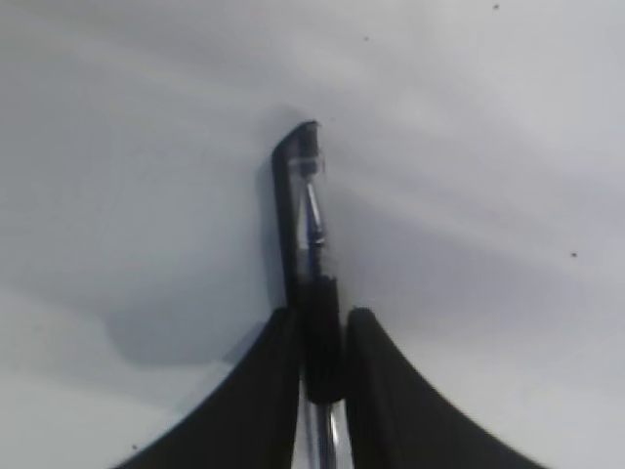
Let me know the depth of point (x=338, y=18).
11.7 centimeters
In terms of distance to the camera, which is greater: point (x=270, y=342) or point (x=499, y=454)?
point (x=270, y=342)
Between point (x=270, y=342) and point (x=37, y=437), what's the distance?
6.8 centimeters
